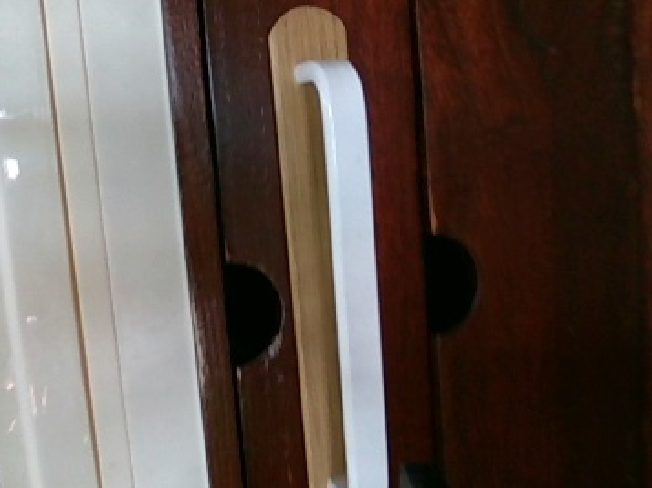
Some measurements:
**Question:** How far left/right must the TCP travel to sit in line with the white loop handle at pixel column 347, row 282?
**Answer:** right by 1.8 inches

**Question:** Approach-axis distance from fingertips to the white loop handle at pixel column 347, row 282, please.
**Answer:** 3.0 inches

